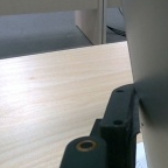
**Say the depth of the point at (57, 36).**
215.9 cm

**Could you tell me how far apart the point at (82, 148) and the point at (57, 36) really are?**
213.5 cm

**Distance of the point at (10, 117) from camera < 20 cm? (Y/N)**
N

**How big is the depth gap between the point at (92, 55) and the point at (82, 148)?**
46.4 cm

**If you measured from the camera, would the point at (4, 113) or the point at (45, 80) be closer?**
the point at (4, 113)

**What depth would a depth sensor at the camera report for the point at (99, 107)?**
39.4 cm

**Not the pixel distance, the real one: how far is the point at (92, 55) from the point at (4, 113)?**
21.6 cm

